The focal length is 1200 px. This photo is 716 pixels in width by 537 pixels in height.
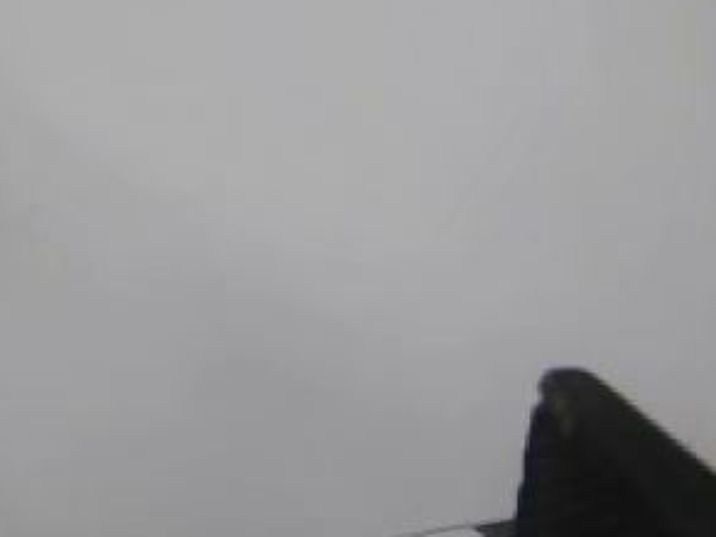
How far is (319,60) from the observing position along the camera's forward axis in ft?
1.108

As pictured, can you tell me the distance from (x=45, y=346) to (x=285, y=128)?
9.0cm

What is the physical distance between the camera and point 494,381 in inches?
13.28

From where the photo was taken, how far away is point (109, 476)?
32.5 centimetres

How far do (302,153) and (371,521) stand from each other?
0.101 meters

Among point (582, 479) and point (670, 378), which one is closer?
point (582, 479)

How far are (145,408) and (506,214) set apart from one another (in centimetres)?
11.3

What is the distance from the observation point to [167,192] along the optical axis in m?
0.331

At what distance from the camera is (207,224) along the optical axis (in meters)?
0.332

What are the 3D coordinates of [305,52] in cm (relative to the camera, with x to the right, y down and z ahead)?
(-1.5, -6.1, 33.8)

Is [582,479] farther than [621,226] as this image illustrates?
No

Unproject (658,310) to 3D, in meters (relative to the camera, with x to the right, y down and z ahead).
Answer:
(0.081, 0.011, 0.343)

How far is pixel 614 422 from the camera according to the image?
109 millimetres

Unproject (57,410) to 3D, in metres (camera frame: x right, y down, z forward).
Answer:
(-0.081, 0.039, 0.325)

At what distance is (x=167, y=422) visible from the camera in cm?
32.8

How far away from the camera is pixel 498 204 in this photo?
340 millimetres

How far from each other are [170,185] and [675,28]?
0.150 m

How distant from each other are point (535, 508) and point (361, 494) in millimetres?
217

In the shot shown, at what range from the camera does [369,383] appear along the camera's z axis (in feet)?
1.095

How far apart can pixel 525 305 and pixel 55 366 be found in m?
0.130
